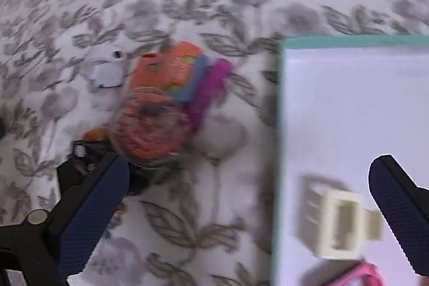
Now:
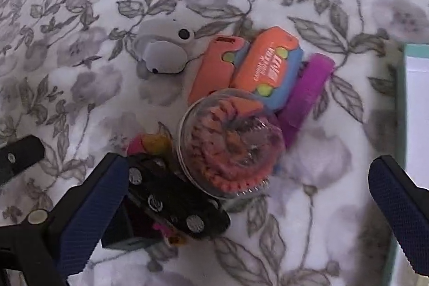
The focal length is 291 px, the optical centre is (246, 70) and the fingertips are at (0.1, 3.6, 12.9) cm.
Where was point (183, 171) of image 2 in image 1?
[115, 148]
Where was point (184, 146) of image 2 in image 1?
[114, 131]
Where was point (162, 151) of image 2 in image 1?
[102, 138]
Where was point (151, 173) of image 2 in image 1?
[93, 150]
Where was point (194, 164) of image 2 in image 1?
[122, 143]
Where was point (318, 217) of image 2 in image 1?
[223, 182]
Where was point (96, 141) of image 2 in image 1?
[61, 144]
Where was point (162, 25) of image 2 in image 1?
[105, 50]
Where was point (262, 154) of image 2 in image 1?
[170, 132]
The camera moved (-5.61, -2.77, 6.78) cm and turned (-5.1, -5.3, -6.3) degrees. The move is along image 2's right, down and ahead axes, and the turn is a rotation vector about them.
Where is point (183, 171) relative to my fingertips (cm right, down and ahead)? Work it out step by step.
Match in image 1: (115, 148)
Lens distortion: large, but it has little effect on this depth
Corrected for the turn = (115, 148) rotated by (5.1, 5.3, 6.3) degrees = (142, 106)
Parallax in y = 106 - 171 = -65 px
Pixels from centre = 106 - 70 = 36 px
Depth = (focal length * move down - pixels from centre * move ahead) / parallax = (291 * (-2.77) - 36 * 6.78) / (-65) = (-806.07 - 244.08) / (-65) = -1050.15 / (-65) = 16.2 cm
Right of the camera ~ -3.7 cm
Down from the camera ~ 5.9 cm
Offset = (right, down, depth) - fingertips = (-3.7, 5.9, 16.2) - (0.1, 3.6, 12.9) = (-3.8, 2.3, 3.3) cm
Between the fingers? no
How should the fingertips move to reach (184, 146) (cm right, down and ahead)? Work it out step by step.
Match in image 1: (114, 131)
Lens distortion: large, but it has little effect on this depth
Corrected for the turn = (114, 131) rotated by (5.1, 5.3, 6.3) degrees = (142, 90)
Parallax in y = 90 - 146 = -56 px
Pixels from centre = 90 - 70 = 20 px
Depth = (focal length * move down - pixels from centre * move ahead) / parallax = (291 * (-2.77) - 20 * 6.78) / (-56) = (-806.07 - 135.6) / (-56) = -941.67 / (-56) = 16.8 cm
Right of the camera ~ -3.7 cm
Down from the camera ~ 4.5 cm
Offset = (right, down, depth) - fingertips = (-3.7, 4.5, 16.8) - (0.1, 3.6, 12.9) = (-3.8, 0.9, 3.9) cm
Between the fingers? no
